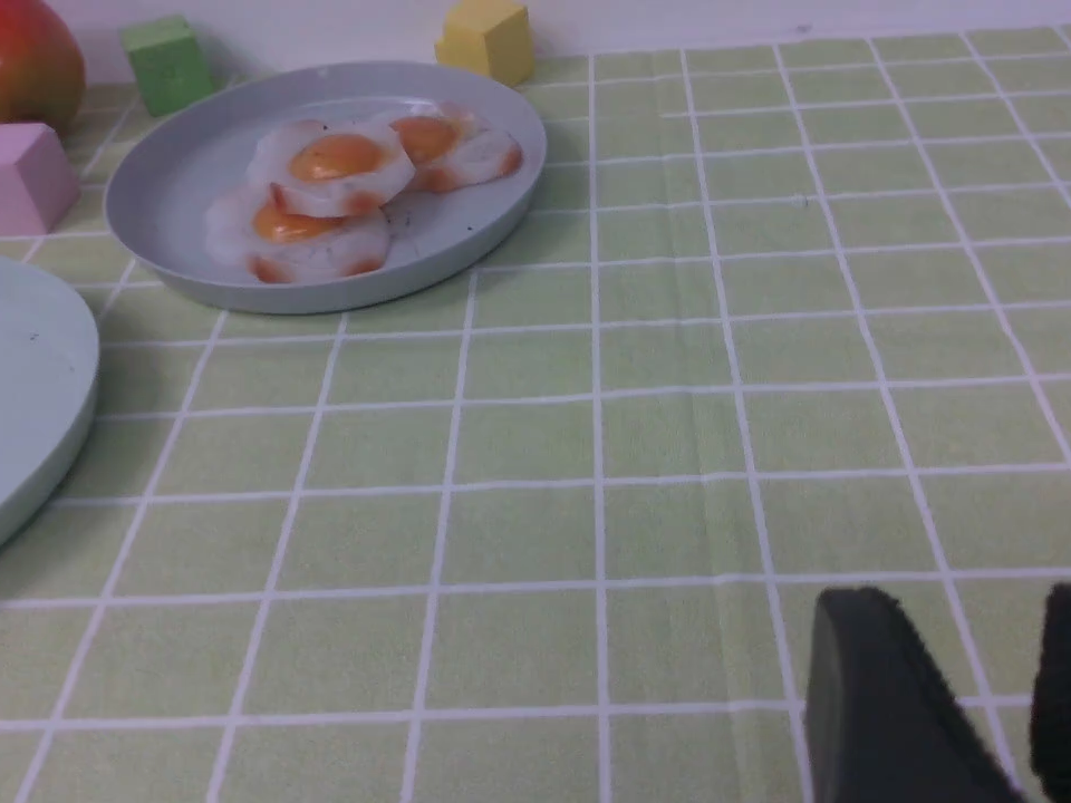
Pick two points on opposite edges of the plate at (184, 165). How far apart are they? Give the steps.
Real size ≈ 18.7 cm
Edges: (112, 232), (545, 145)
Size in the image = √((545 − 112)² + (232 − 145)²) = 442 px
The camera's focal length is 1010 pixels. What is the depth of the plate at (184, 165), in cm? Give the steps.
Depth = focal length × real size / size in the image = 1010 × 18.7 / 442 = 42.7 cm
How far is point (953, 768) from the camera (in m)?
0.07
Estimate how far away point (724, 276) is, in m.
0.39
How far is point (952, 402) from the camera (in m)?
0.33
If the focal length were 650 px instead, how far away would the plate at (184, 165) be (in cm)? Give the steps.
Depth = focal length × real size / size in the image = 650 × 18.7 / 442 = 27.5 cm
